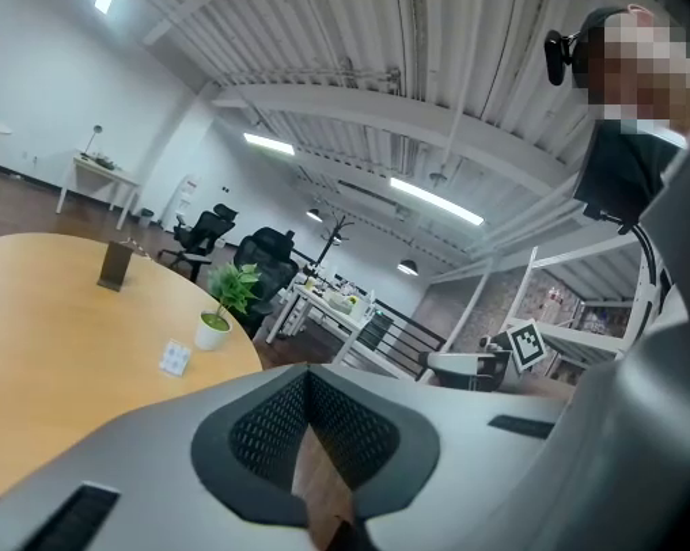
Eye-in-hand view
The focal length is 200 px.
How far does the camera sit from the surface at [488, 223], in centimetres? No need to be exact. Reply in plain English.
Looking through the camera, the surface at [488, 223] is about 325 centimetres away.
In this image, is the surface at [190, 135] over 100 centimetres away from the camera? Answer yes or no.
yes
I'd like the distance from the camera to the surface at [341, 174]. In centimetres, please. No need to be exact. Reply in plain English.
Measured from the camera, the surface at [341, 174] is 402 centimetres away.
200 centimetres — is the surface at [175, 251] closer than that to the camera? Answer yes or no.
no
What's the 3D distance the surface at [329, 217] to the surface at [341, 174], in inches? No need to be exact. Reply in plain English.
The surface at [329, 217] and the surface at [341, 174] sit about 58 inches from each other.
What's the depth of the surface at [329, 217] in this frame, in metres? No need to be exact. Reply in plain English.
The range from the camera to the surface at [329, 217] is 5.31 metres.
